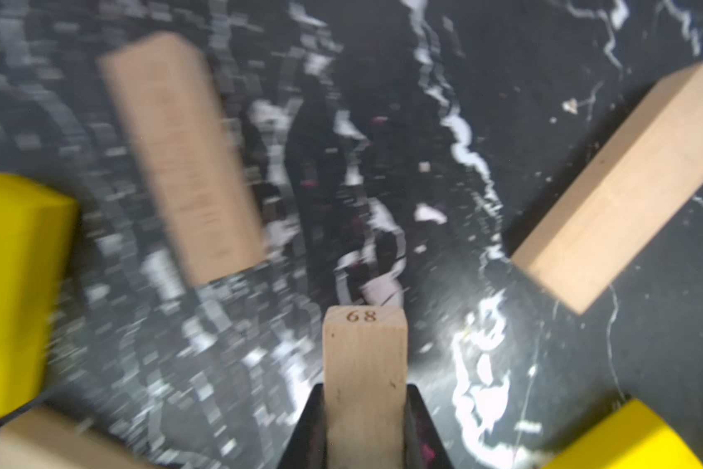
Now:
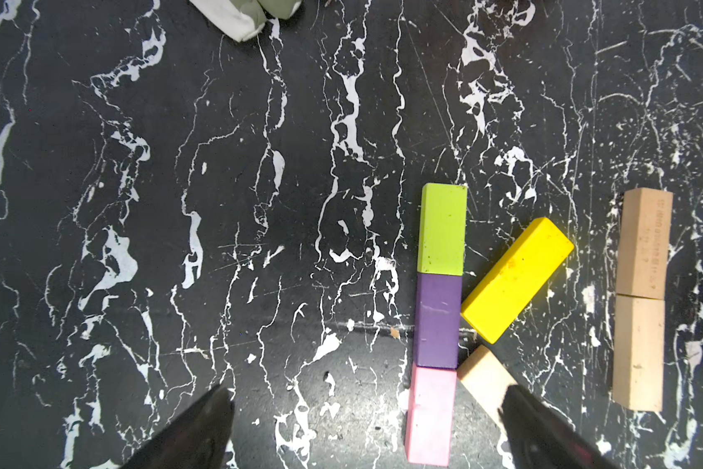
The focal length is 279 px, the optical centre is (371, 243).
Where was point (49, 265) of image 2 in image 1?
out of view
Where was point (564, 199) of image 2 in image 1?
[45, 112]
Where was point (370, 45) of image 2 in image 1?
out of view
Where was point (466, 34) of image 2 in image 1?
out of view
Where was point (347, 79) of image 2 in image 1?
out of view
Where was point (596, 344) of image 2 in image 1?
[210, 343]
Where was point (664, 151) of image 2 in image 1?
out of view
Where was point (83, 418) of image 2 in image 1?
out of view
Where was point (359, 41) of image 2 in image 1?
out of view
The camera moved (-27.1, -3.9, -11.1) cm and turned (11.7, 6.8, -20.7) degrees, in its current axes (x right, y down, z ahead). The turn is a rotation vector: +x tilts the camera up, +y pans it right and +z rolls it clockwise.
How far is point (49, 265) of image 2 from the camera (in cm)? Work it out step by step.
Same point in image 1: out of view, so can't triangulate
Depth ≈ 19.9 cm
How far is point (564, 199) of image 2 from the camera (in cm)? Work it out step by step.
Same point in image 1: (45, 112)
Lens distortion: small, but non-square pixels can throw off triangulation
Depth ≈ 21.8 cm
